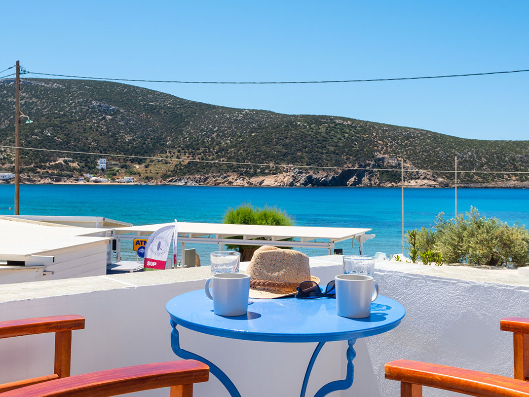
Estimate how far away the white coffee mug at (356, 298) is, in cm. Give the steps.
Endpoints: (356, 274), (356, 318)
True size ≈ 11.7 cm
Apparent size = 318 - 274 = 44 px
Focal length ≈ 500 px
Distance = focal length · true size / apparent size = 500 · 11.7 / 44 = 133.0 cm
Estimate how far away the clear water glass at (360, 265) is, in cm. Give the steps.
Endpoints: (343, 263), (374, 266)
True size ≈ 9.8 cm
Apparent size = √((374 - 343)² + (266 - 263)²) = 31 px
Distance = focal length · true size / apparent size = 500 · 9.8 / 31 = 158.1 cm
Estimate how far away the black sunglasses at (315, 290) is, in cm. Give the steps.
Endpoints: (297, 290), (335, 289)
True size ≈ 12.2 cm
Apparent size = √((335 - 297)² + (290 - 289)²) = 38 px
Distance = focal length · true size / apparent size = 500 · 12.2 / 38 = 160.5 cm
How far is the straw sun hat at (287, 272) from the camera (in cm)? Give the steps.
Endpoints: (250, 281), (320, 281)
True size ≈ 22.6 cm
Apparent size = 320 - 250 = 70 px
Distance = focal length · true size / apparent size = 500 · 22.6 / 70 = 161.4 cm
